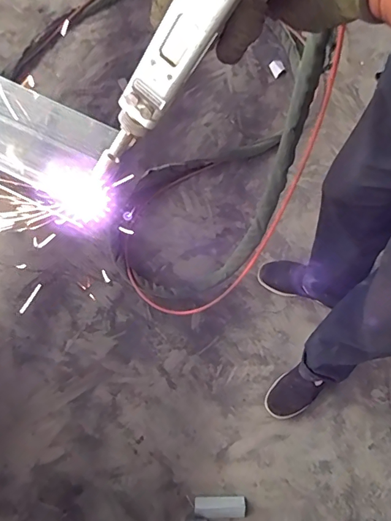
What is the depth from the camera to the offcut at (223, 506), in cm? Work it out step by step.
Opposite edges: (194, 508), (246, 507)
Actual size across the view ≈ 13.8 cm
Size in pixels = √((246 - 194)² + (508 - 507)²) = 52 px
Focal length ≈ 410 px
Distance from the camera = focal length · actual size / size in pixels = 410 · 13.8 / 52 = 108.8 cm
